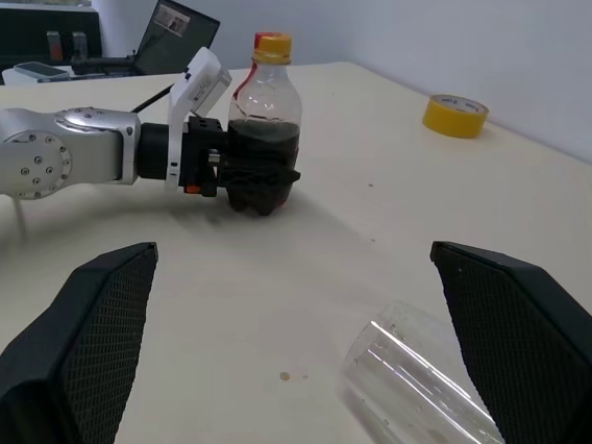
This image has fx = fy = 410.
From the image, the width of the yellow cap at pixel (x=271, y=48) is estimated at 3 centimetres.
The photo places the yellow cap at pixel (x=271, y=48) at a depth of 33 centimetres.
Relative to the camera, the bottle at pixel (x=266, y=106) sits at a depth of 34 centimetres.
